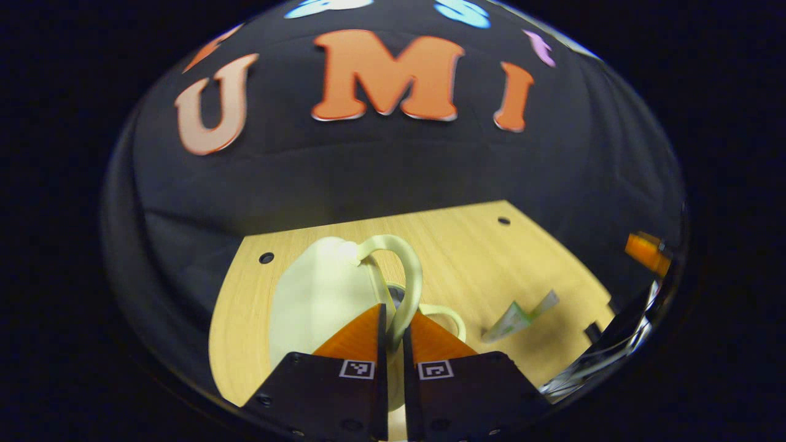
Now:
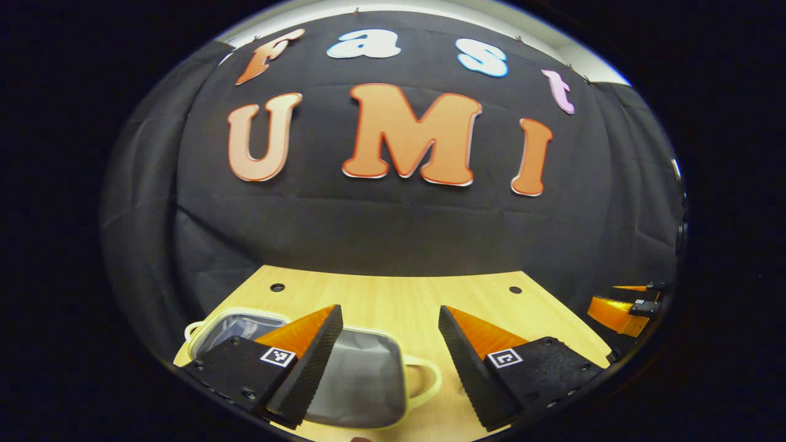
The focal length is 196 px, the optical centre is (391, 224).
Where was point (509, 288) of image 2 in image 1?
[497, 219]
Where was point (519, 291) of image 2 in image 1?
[508, 222]
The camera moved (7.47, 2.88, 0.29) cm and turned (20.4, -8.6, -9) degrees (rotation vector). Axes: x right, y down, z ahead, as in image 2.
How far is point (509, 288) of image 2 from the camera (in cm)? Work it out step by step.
Match in image 1: (497, 219)
Lens distortion: too large to triangulate
Depth by eye ≈ 63.6 cm
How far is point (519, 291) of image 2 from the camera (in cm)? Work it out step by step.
Match in image 1: (508, 222)
Lens distortion: too large to triangulate
Depth by eye ≈ 60.6 cm
